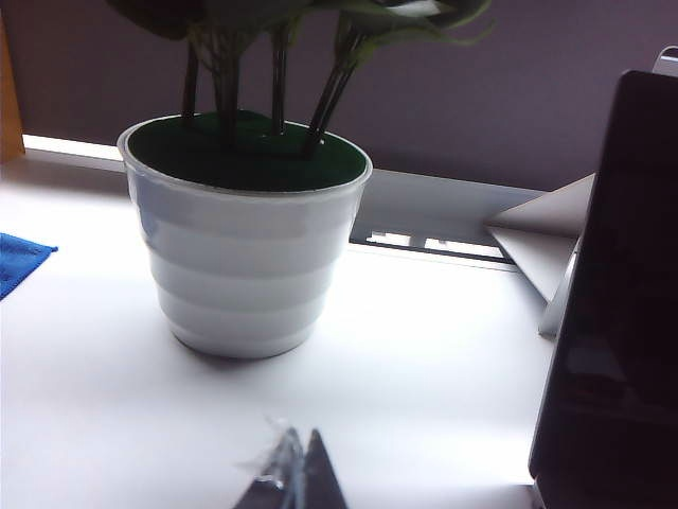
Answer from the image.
Q1. Would the fingertips undershoot the white ribbed pot at pixel column 249, row 266 if the gripper advanced 0.34 m?
A1. no

Q2. As seen in the frame, on which horizontal side of the white ribbed pot at pixel column 249, row 266 are the fingertips?
A2. right

Q3. Is it left or right that the blue cloth at pixel column 16, row 260 needs to move in order to be horizontally centred in the image?
A3. right

Q4. If the gripper moves 0.2 m forward, will its fingertips overshoot the blue cloth at pixel column 16, row 260?
A4. no

